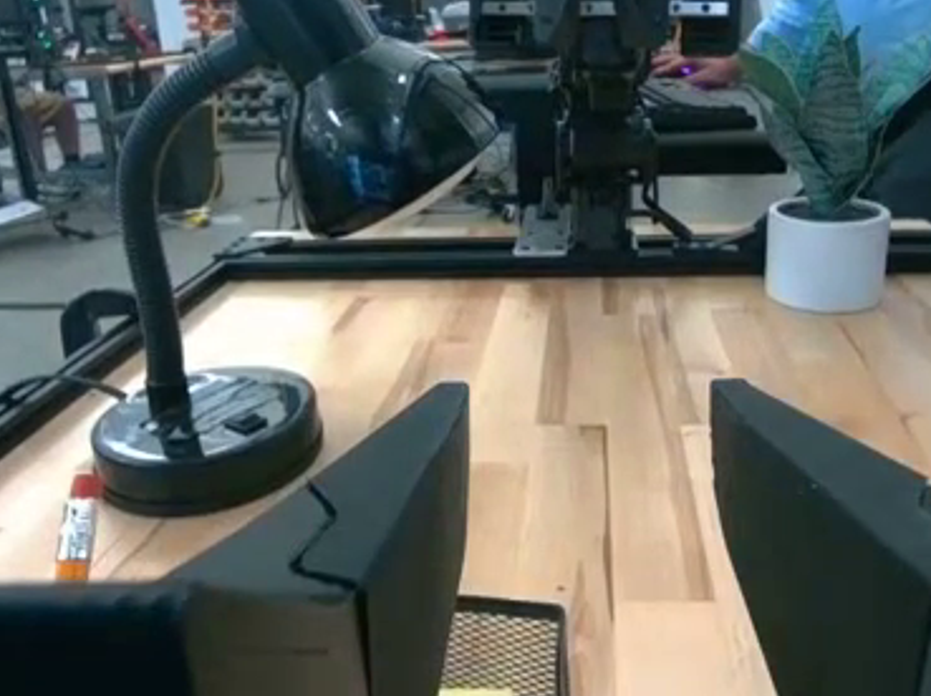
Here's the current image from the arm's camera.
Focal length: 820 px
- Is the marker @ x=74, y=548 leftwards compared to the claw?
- yes
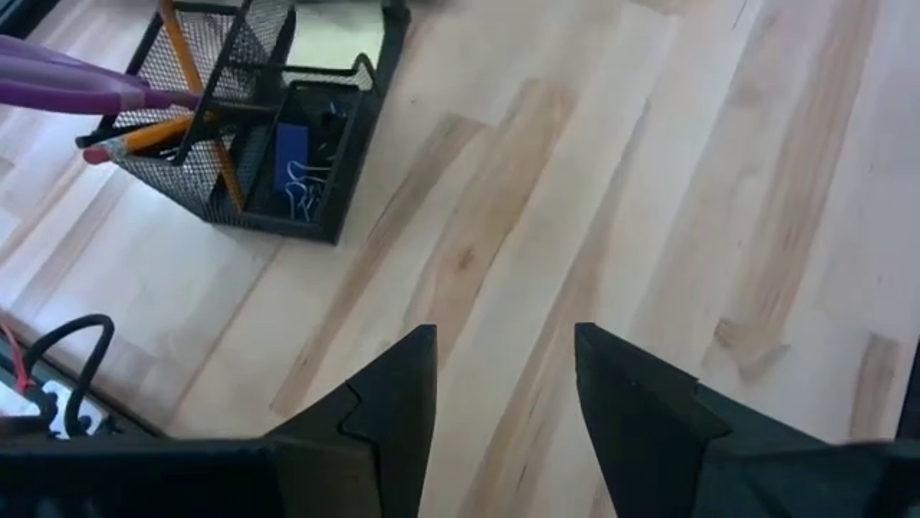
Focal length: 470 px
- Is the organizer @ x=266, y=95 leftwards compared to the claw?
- yes
